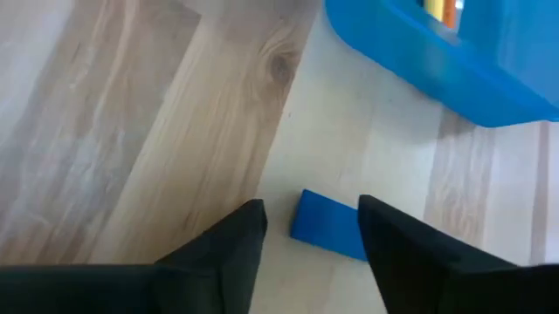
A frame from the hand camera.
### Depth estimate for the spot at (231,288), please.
About 6.8 cm

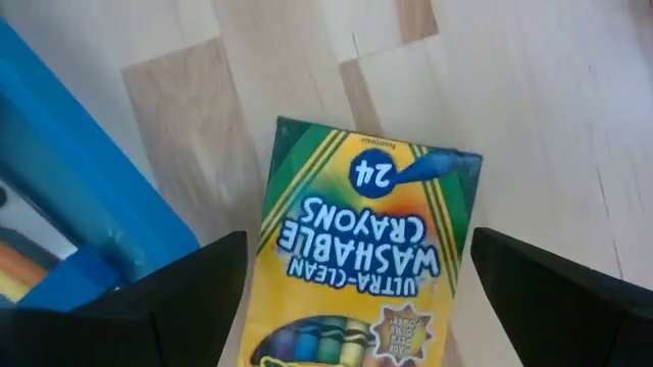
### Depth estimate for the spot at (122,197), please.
About 13.2 cm

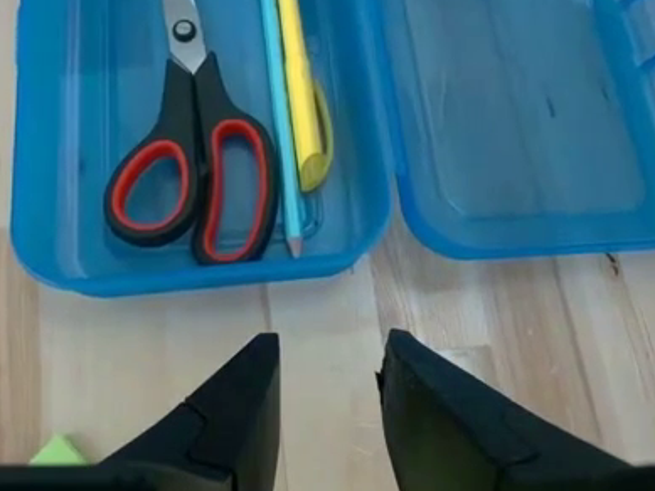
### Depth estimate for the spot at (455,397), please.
About 7.8 cm

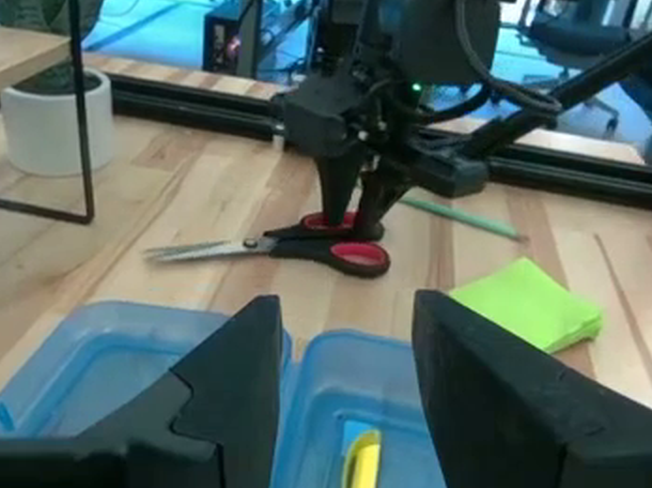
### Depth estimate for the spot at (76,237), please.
About 46.3 cm

